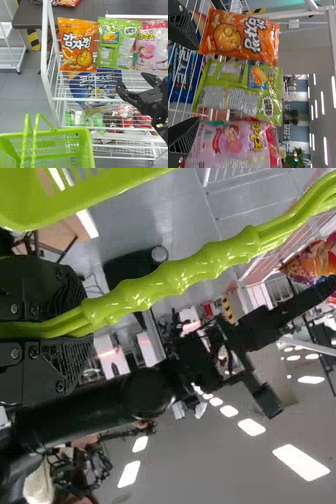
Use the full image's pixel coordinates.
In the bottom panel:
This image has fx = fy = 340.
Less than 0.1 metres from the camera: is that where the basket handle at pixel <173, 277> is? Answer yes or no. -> No.
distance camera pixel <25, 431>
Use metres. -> 0.545 metres.
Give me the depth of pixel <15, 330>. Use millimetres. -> 166 millimetres.
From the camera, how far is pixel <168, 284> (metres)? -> 0.166 metres.
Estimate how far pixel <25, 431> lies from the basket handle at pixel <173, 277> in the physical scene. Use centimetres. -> 47.3 centimetres.
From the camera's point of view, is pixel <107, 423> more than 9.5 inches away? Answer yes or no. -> Yes.
